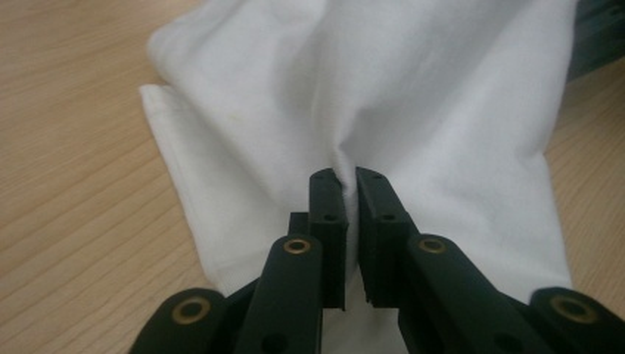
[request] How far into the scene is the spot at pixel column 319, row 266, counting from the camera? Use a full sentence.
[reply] The spot at pixel column 319, row 266 lies at roughly 6.5 cm from the camera.
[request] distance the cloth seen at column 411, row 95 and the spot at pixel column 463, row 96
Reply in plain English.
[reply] Straight-line distance, the cloth seen at column 411, row 95 to the spot at pixel column 463, row 96: 3.5 cm.
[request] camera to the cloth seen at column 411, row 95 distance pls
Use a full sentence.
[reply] The distance between the lens and the cloth seen at column 411, row 95 is 12.0 cm.
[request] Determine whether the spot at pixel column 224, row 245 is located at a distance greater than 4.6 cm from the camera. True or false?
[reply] true
